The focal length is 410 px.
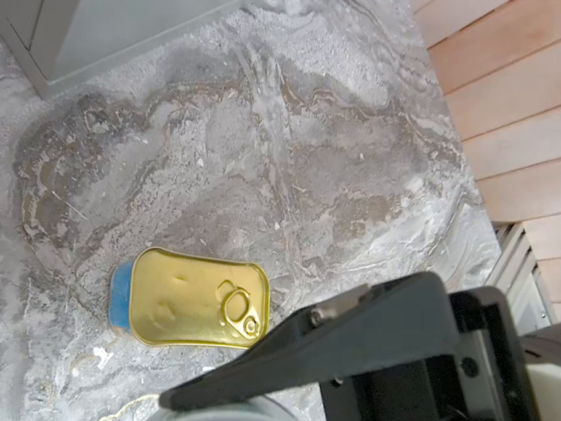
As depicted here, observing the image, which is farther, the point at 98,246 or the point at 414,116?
the point at 414,116

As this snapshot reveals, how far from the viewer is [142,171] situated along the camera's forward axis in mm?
295

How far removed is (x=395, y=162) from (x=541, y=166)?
0.909ft

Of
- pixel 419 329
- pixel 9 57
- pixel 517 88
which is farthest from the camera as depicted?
pixel 517 88

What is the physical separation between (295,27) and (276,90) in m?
0.070

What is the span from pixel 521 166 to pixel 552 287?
0.201 m

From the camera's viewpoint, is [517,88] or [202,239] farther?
[517,88]

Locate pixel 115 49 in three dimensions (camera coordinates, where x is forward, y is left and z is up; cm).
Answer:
(27.0, 10.6, 9.4)

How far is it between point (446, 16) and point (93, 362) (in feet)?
2.005

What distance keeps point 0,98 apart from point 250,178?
0.187m

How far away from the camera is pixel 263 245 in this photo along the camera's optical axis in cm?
35.6

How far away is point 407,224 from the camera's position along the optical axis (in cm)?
49.9

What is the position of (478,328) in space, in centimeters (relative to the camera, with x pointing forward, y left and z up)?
(13.3, -6.1, -3.5)

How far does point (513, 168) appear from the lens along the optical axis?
0.667m

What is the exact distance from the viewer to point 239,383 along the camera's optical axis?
0.327 feet

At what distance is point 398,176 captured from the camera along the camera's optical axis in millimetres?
499

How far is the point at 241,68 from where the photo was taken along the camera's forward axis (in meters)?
0.374

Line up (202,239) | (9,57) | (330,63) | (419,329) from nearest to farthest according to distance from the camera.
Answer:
1. (419,329)
2. (9,57)
3. (202,239)
4. (330,63)

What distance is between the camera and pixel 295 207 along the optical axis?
38.7 cm

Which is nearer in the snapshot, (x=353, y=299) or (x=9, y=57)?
(x=353, y=299)

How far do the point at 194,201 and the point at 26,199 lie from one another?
11.8cm

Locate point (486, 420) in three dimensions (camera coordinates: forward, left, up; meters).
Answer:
(0.125, -0.062, -0.059)

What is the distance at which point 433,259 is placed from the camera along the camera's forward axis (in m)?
0.521
